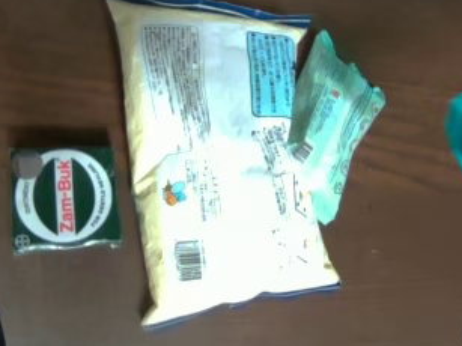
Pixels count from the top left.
How far should the jaws open to grab the small green square Zam-Buk tin? (in centimetres) 5.9
How far off is the small green square Zam-Buk tin from whoever took this picture? (in centimetres) 29.4
